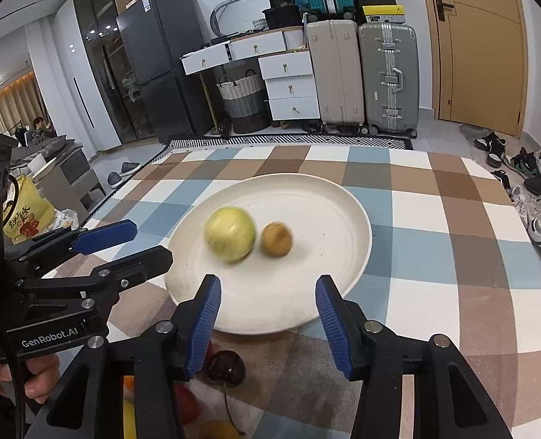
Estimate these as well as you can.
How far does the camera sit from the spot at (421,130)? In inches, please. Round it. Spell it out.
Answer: Fifty-three inches
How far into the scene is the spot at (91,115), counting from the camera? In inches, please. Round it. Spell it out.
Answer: Eighty-eight inches
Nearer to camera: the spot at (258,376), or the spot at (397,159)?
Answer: The spot at (258,376)
